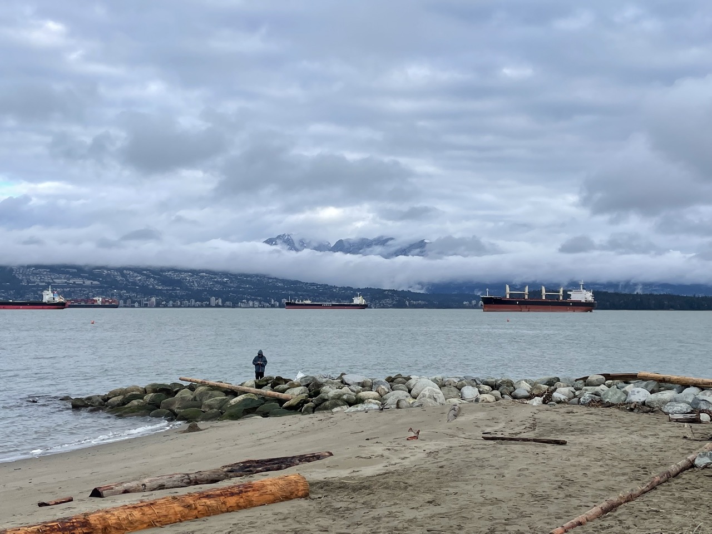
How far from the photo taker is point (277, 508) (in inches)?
270

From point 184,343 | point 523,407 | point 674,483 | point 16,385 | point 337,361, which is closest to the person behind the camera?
point 674,483

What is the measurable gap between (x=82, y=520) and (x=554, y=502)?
4.57 metres

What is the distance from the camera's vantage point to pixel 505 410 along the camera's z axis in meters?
13.6

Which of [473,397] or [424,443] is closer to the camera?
[424,443]

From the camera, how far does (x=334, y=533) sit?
237 inches

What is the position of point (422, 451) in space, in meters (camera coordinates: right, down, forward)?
(0.97, 2.71, 9.72)

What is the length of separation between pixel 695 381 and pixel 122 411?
51.1ft

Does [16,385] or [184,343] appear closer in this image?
[16,385]

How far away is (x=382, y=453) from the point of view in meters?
9.69

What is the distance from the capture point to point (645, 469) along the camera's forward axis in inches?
322

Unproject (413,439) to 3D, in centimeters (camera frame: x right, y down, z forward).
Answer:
(93, 282, 1088)

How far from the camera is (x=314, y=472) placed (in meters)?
8.59

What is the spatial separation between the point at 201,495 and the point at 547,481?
12.7 feet

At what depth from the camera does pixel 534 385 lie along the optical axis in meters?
18.2

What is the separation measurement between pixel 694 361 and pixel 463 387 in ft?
106

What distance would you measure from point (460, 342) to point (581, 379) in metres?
41.1

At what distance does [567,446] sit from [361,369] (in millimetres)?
26845

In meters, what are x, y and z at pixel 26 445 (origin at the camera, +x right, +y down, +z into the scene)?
(-7.42, 4.03, 14.98)

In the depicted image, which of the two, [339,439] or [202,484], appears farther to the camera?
[339,439]

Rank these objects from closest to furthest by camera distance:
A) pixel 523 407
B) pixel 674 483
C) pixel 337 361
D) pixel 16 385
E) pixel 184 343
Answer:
pixel 674 483, pixel 523 407, pixel 16 385, pixel 337 361, pixel 184 343

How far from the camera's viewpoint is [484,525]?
20.1 feet

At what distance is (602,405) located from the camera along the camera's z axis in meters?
14.2
